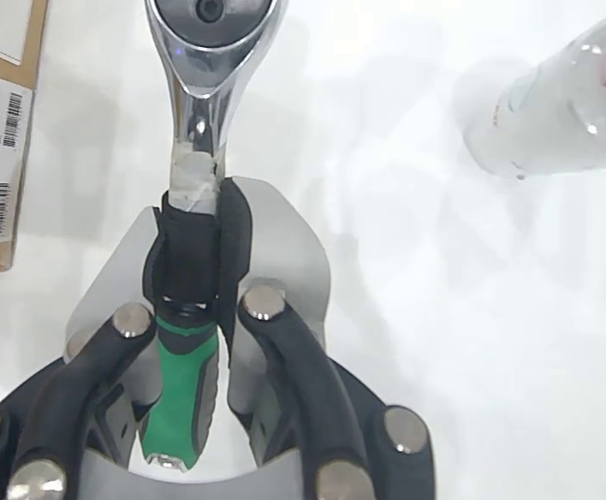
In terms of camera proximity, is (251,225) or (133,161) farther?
(133,161)

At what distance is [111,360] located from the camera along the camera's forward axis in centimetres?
7.4

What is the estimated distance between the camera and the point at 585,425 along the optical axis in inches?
8.68

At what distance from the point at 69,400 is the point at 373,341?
7.08 inches

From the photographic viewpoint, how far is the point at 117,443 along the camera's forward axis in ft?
0.25

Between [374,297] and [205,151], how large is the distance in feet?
0.48

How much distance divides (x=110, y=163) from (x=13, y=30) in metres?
0.10

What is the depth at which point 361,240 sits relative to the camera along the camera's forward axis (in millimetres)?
222

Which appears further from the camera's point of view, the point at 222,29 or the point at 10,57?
the point at 10,57

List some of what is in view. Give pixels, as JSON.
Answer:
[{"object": "clear bottle", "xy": [584, 91]}]

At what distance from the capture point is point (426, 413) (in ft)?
0.76

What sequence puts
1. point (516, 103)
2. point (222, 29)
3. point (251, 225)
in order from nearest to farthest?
point (222, 29) → point (251, 225) → point (516, 103)

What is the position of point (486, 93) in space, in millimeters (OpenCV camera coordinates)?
(86, -72, 205)

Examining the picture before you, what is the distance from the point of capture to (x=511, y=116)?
0.506 ft

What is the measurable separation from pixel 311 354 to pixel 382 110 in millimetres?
163

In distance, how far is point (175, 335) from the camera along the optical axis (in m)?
0.12

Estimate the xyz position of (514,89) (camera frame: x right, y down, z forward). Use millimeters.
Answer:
(75, -56, 156)

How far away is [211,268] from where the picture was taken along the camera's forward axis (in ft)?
0.37
